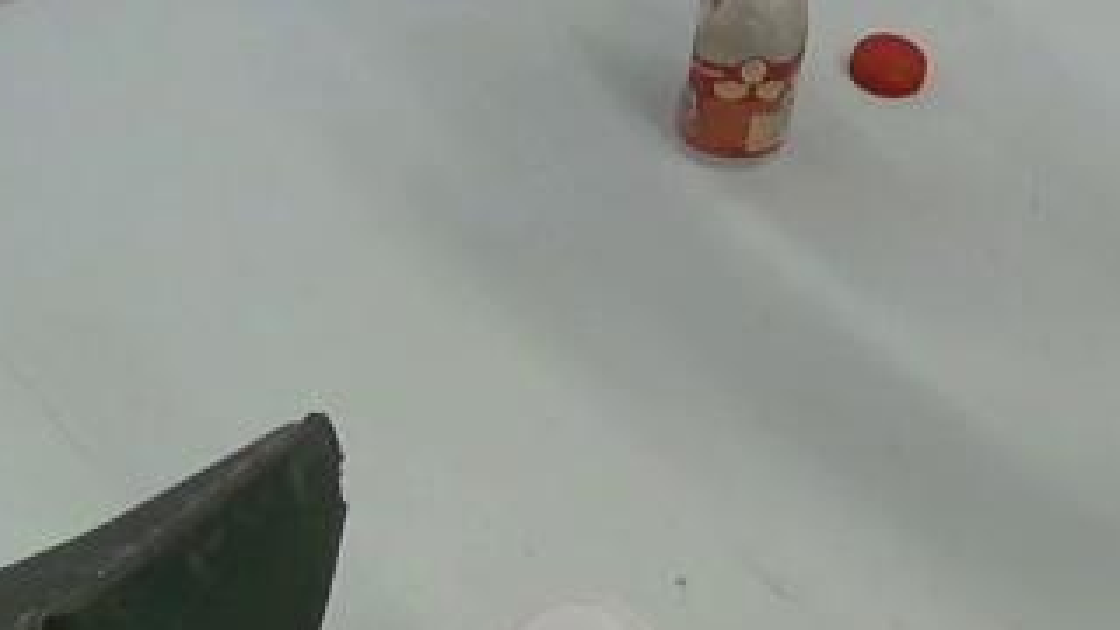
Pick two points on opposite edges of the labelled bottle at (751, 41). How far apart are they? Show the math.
Physical size ≈ 4.8 cm
Edge pixels: (698, 31), (804, 51)
Size in the image = √((804 - 698)² + (51 - 31)²) = 108 px
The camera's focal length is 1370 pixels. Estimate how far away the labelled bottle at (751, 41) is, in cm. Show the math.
Depth = focal length × physical size / size in the image = 1370 × 4.8 / 108 = 60.9 cm
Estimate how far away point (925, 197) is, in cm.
65.9
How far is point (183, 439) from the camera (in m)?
0.517
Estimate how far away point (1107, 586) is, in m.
0.530
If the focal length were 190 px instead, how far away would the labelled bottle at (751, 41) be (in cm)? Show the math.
Depth = focal length × physical size / size in the image = 190 × 4.8 / 108 = 8.4 cm
